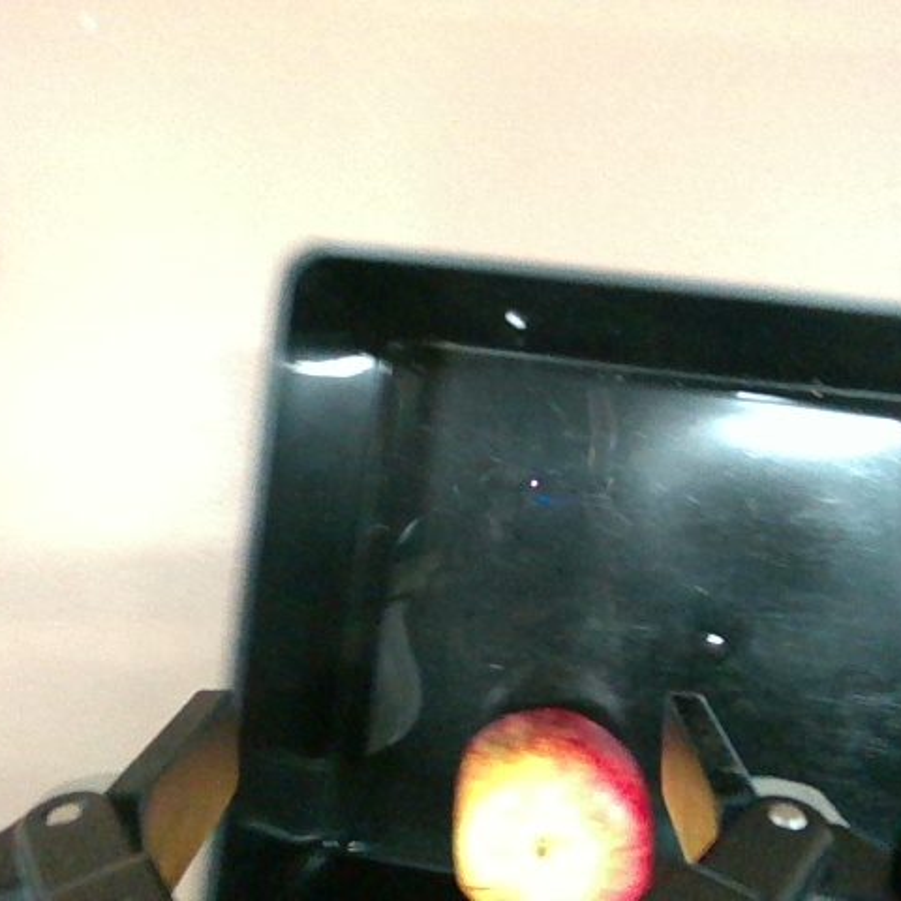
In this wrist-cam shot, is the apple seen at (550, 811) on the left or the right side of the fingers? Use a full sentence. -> In the photo, the apple seen at (550, 811) is found to the right of the gripper.
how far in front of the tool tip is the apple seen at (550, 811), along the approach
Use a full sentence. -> In the gripper's forward direction, the gap from the tips to the apple seen at (550, 811) measures 6.9 centimetres.
